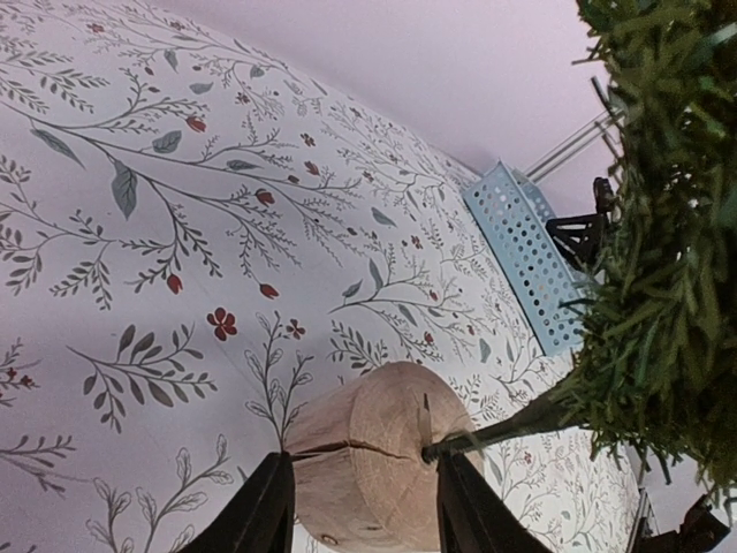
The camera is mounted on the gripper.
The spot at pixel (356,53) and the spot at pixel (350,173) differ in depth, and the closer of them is the spot at pixel (350,173).
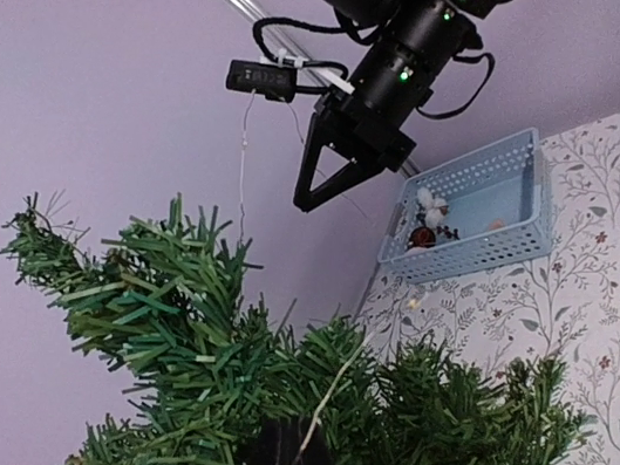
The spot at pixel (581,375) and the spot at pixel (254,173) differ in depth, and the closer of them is the spot at pixel (581,375).
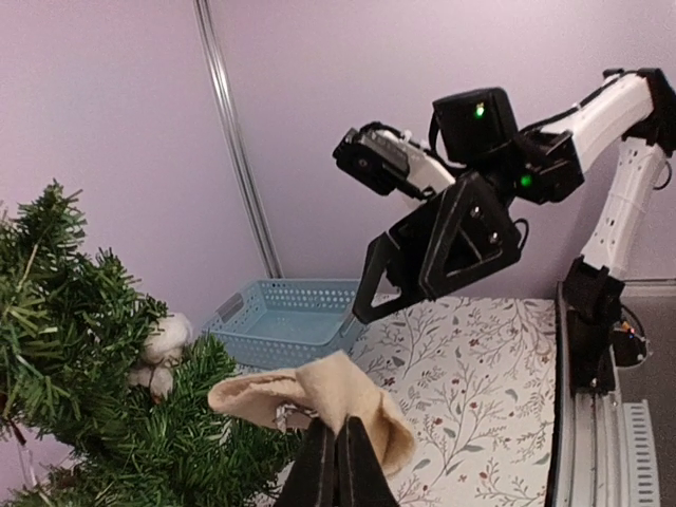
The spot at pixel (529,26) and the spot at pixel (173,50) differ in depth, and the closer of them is the spot at pixel (529,26).
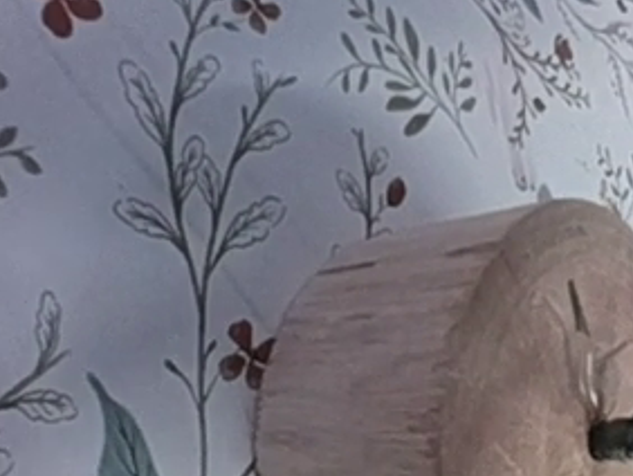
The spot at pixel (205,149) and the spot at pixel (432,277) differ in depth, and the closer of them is the spot at pixel (432,277).
